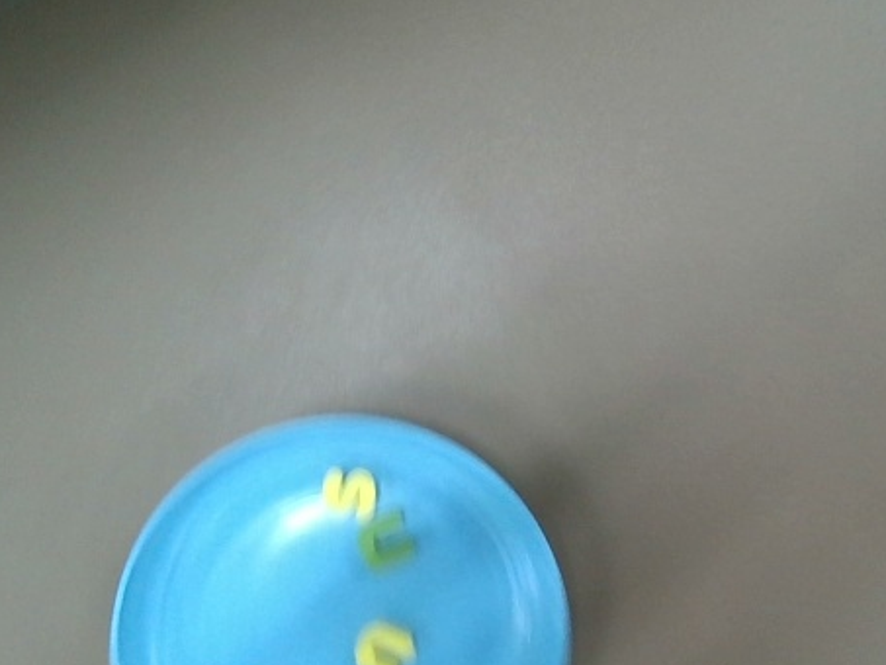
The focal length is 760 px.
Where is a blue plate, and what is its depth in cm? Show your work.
Position in the image: (347, 562)
Edges: (112, 637), (568, 637)
Size in the image = 568 - 112 = 456 px
Real size: about 20.0 cm
Depth = focal length * real size / size in the image = 760 * 20.0 / 456 = 33.3 cm
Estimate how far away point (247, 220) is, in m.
0.346
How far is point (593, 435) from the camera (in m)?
0.369
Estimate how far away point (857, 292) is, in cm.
38.1
